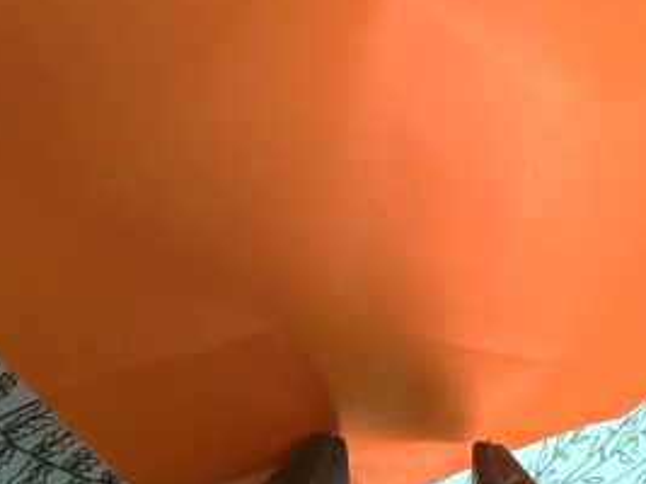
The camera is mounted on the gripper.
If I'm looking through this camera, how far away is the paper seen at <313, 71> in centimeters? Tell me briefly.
11.2 cm or so.
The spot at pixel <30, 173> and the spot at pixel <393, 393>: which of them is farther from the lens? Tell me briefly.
The spot at pixel <393, 393> is further away.
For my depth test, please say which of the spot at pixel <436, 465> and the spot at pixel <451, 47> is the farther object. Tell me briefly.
That's the spot at pixel <436, 465>.
